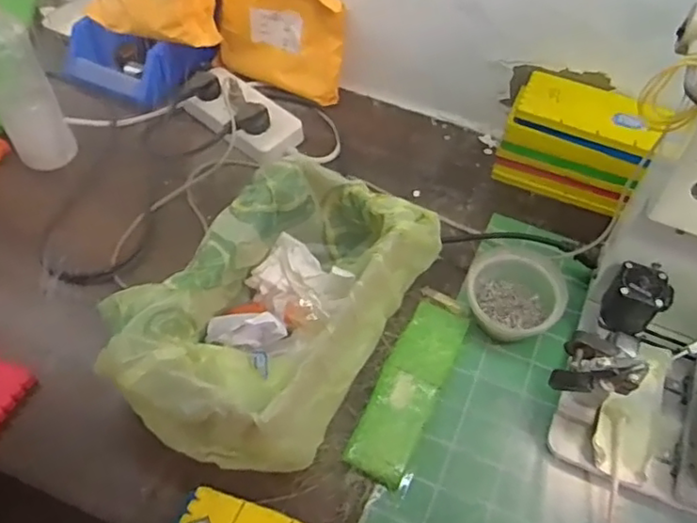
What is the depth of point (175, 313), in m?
0.517
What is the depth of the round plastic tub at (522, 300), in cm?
62.1
